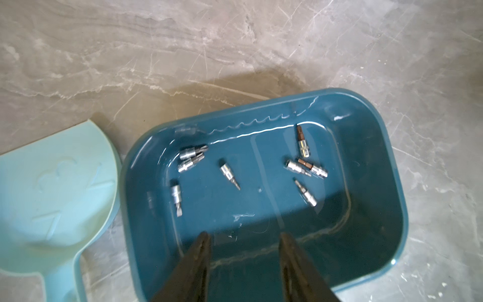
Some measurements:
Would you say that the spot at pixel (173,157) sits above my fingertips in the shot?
yes
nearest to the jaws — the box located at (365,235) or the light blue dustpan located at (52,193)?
box
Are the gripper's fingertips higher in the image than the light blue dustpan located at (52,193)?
no
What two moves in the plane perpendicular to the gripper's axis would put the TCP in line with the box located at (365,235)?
right by 0.134 m and down by 0.075 m
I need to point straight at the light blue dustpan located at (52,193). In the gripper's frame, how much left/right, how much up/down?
left by 0.221 m and down by 0.045 m
